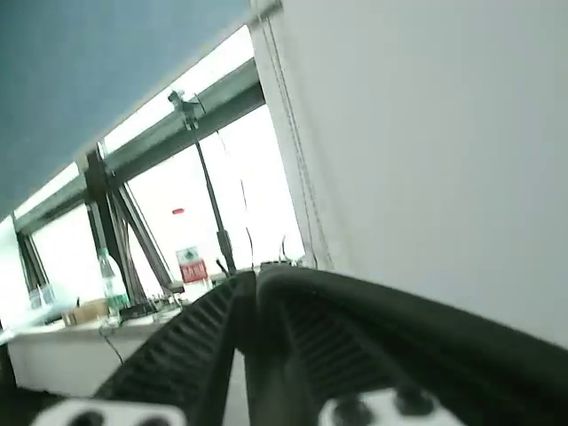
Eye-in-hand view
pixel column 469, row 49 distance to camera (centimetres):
48.3
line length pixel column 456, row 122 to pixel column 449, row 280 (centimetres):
20.2
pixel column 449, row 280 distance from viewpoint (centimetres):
52.8
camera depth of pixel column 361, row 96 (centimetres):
56.2
